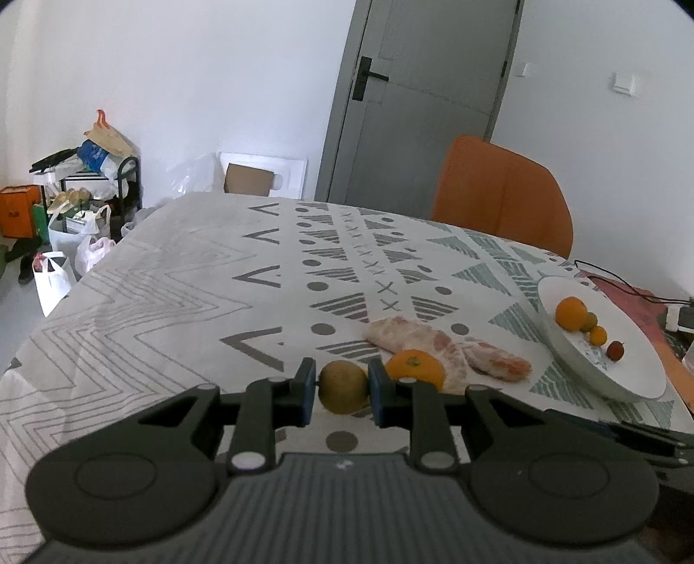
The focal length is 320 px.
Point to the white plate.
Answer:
[625,382]

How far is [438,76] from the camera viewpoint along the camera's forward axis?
136.3 centimetres

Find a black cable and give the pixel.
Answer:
(625,284)

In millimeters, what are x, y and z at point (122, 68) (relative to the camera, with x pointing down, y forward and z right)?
(-1189, 1104, -1191)

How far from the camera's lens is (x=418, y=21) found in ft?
3.880

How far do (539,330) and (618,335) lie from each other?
0.149m

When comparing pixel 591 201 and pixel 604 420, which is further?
pixel 591 201

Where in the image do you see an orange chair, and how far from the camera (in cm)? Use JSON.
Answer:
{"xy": [503, 191], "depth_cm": 77.9}

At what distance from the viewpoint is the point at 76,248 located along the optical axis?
111.5 cm

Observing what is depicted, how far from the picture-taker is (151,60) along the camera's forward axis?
3.692 feet

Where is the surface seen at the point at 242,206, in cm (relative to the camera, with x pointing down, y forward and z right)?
(-11.5, 42.1, -14.1)

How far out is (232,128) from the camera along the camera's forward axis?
1.431m

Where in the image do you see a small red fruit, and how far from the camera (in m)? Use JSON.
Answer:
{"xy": [615, 350], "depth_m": 0.279}

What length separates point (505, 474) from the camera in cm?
5.1

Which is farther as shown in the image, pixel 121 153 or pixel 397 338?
pixel 121 153

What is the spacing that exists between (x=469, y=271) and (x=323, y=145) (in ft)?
4.568

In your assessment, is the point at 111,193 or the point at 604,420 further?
the point at 111,193

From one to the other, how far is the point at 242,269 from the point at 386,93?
1514 millimetres

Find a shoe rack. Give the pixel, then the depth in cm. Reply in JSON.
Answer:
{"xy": [83, 195], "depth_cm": 127.1}

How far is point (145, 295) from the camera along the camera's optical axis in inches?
9.09

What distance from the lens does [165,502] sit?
0.138 feet

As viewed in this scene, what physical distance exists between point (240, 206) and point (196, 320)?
9.54 inches

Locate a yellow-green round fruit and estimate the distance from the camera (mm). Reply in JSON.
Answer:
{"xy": [343, 386], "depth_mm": 128}
